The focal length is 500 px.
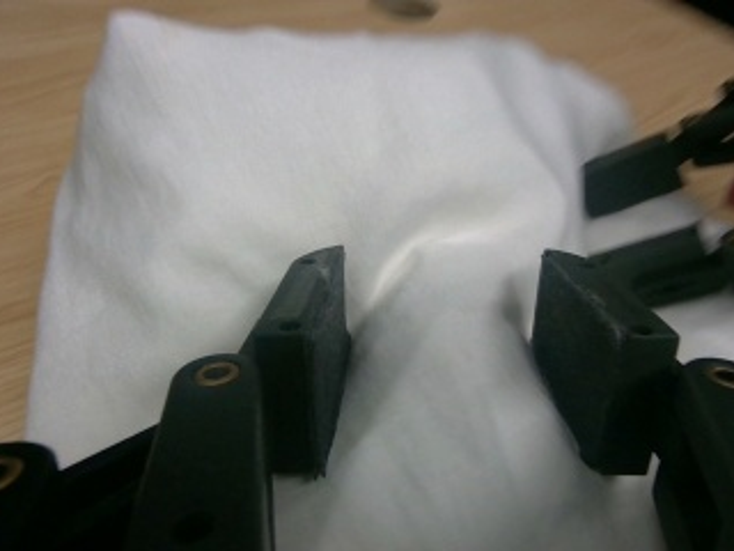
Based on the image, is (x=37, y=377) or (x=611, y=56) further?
(x=611, y=56)

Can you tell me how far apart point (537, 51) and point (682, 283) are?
0.24m

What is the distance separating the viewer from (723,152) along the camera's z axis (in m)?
0.17

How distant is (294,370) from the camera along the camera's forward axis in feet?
0.25

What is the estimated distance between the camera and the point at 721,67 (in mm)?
349

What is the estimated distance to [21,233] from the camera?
0.617 feet

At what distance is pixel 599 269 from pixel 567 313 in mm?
12

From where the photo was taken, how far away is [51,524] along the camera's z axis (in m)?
0.06

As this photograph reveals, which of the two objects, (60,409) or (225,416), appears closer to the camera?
(225,416)

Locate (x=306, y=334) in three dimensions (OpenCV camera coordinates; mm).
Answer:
(-9, 9, 75)

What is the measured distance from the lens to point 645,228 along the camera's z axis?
0.664ft

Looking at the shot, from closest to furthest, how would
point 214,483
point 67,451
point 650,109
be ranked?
point 214,483 → point 67,451 → point 650,109

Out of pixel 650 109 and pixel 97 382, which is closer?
pixel 97 382

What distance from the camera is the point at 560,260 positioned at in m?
0.10

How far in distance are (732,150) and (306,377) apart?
182mm

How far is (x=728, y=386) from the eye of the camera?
6.4 centimetres

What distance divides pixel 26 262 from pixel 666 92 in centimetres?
36.1

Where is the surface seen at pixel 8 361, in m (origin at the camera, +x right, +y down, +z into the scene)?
(-0.108, 0.026, 0.156)

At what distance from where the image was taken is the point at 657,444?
0.242 feet

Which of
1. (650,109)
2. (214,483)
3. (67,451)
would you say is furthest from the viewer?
(650,109)

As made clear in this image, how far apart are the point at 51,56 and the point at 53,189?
10.8cm

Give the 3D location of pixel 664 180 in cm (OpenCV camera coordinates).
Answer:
(11.7, -3.7, 18.8)

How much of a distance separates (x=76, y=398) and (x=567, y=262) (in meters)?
0.12
